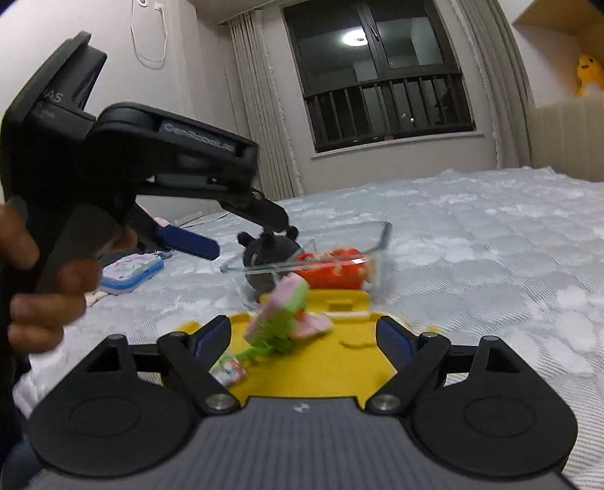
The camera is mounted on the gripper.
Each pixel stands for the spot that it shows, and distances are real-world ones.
distance from the point at <256, 388> to the point at <204, 115> is roughly 2.0m
The distance between the lens and the point at <281, 121> is 2.1m.
Between the point at <239, 25> and the point at <256, 388>, the nearer to the camera turns out to be the point at <256, 388>.
The z-distance from the camera to the point at <399, 35> is 1.8m.
From where the picture was taken, the point at <204, 115> is about 1.7m away.
